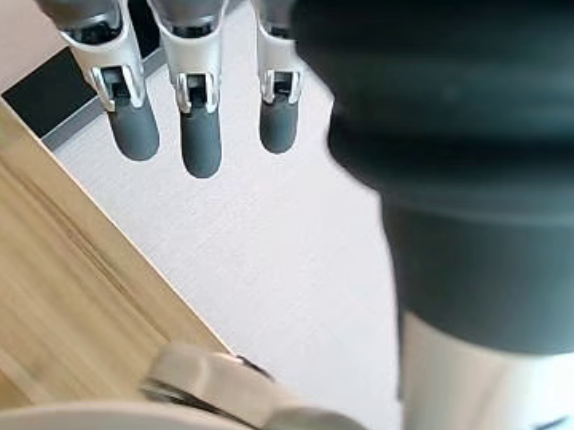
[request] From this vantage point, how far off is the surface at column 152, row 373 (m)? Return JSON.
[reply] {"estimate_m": 0.066}
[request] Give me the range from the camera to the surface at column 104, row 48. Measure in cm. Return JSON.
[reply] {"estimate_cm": 11.7}
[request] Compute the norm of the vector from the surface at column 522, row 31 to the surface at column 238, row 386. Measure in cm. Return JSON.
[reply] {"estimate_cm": 5.2}
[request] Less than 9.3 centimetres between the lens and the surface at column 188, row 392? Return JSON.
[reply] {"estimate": true}
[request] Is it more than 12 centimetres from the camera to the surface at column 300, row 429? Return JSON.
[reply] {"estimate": false}
